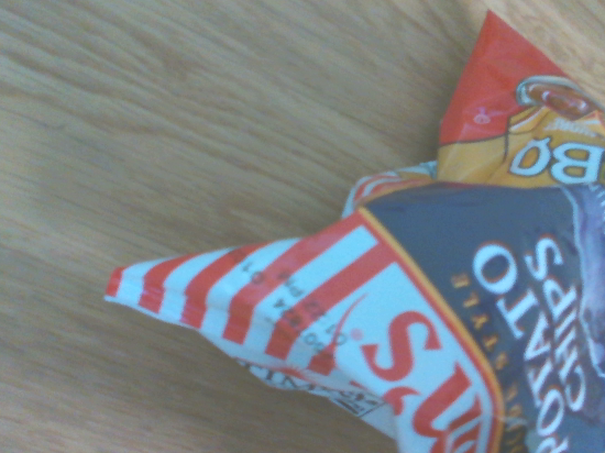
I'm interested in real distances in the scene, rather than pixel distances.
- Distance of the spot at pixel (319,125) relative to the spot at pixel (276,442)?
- Roughly 84 millimeters.
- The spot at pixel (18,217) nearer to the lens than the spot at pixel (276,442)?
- Yes.
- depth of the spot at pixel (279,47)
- Roughly 178 millimeters.
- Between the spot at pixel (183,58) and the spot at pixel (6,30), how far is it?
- Roughly 39 millimeters.
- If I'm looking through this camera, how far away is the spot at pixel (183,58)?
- Roughly 162 millimeters.
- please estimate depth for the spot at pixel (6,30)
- Roughly 140 millimeters.
